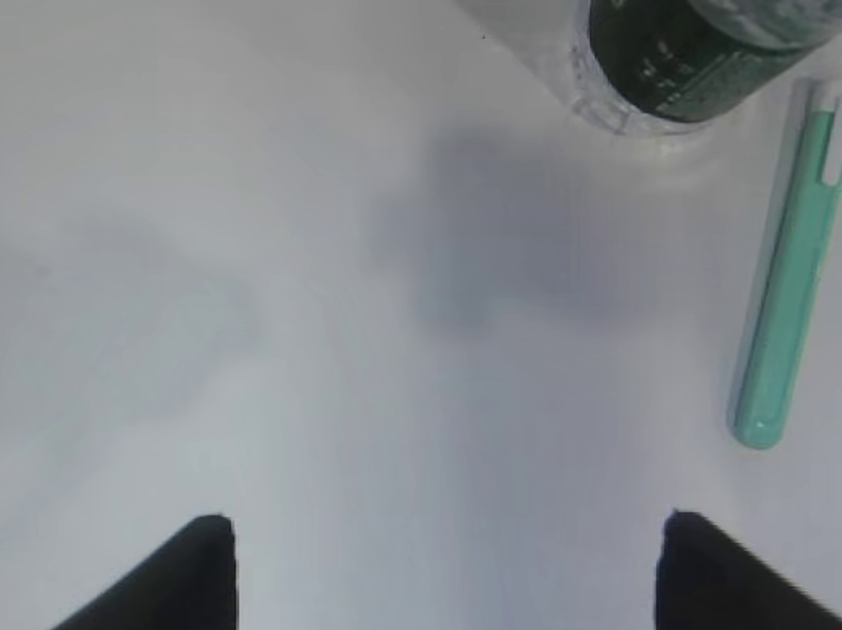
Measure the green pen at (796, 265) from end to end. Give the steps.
Real size ≈ 12.4 cm
Opposite edges: (753, 446), (840, 88)
Size in pixels = √((840 − 753)² + (446 − 88)²) = 368 px
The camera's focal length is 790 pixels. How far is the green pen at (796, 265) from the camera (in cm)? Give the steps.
Depth = focal length × real size / size in pixels = 790 × 12.4 / 368 = 26.6 cm
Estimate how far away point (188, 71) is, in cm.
25.6
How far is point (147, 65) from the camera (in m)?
0.254
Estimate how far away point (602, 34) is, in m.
0.234
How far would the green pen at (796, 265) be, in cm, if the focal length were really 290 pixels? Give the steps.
Depth = focal length × real size / size in pixels = 290 × 12.4 / 368 = 9.8 cm
